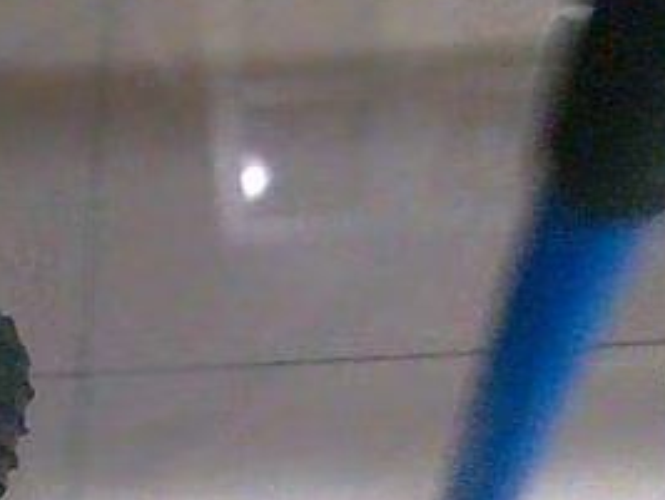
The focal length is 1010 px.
Looking at this photo, would you say the surface at (250, 93) is nearer to the camera than the surface at (312, 498)?
no

Estimate depth: the surface at (143, 463). Measure in centimetres. Roughly is fine.
81 cm

For this image, determine the depth of the surface at (183, 182). Measure in centimetres. Roughly is fine.
97 cm

So is the surface at (290, 414) further from the camera than 100 cm, would you say?
no

What's the depth to the surface at (272, 152)? Measure in centimetres. Roughly is fine.
99 cm

quick q: the surface at (105, 282) under 50 cm from the cam?
no

How distant is the surface at (272, 152) from the surface at (143, 463)? Measure in centimetres. Roughly is fine.
34 cm

